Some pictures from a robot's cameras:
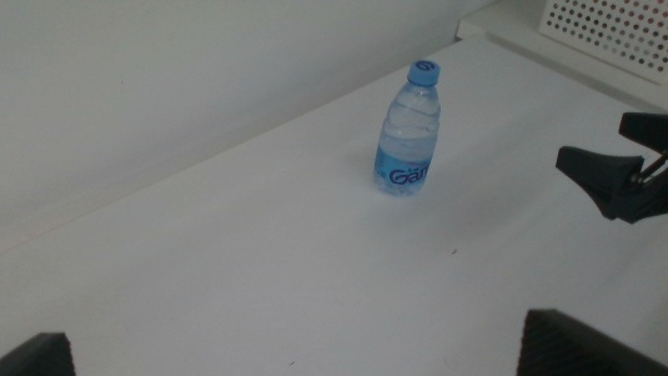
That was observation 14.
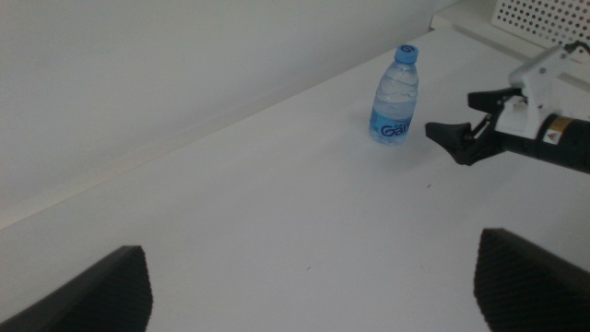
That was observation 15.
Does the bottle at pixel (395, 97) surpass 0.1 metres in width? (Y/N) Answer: N
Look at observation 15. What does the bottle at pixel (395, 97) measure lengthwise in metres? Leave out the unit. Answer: 0.154
